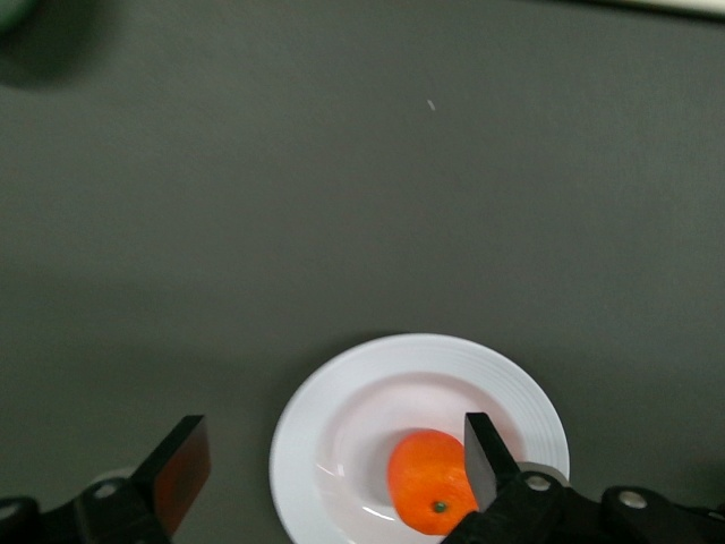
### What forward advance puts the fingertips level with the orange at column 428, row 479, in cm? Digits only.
12.7

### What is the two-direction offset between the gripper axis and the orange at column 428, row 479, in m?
right: 0.053, then down: 0.088

